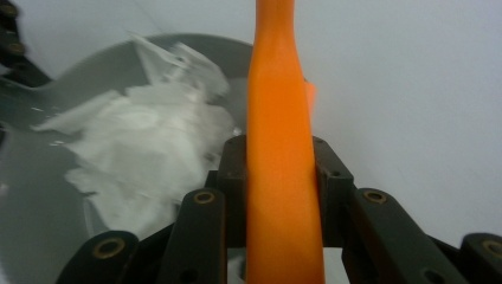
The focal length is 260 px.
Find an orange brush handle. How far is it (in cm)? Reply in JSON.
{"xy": [284, 240], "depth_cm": 7.3}
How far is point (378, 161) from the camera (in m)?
0.16
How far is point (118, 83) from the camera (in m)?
0.17
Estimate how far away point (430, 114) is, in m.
0.18
